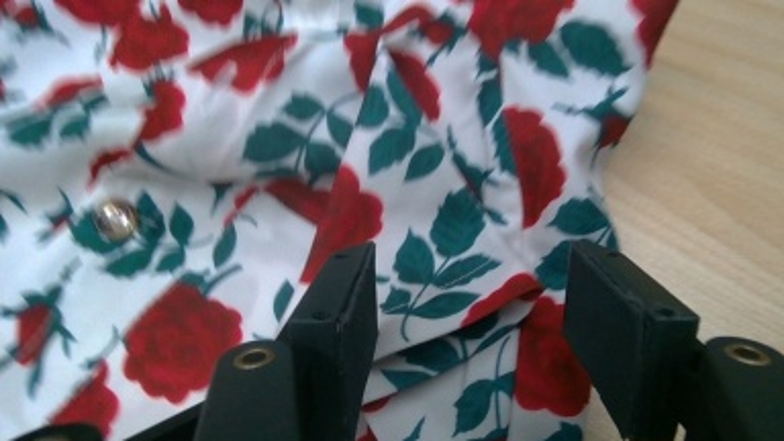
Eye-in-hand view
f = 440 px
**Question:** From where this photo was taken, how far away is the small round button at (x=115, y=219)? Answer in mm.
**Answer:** Around 144 millimetres.

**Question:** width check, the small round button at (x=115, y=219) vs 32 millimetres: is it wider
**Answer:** No.

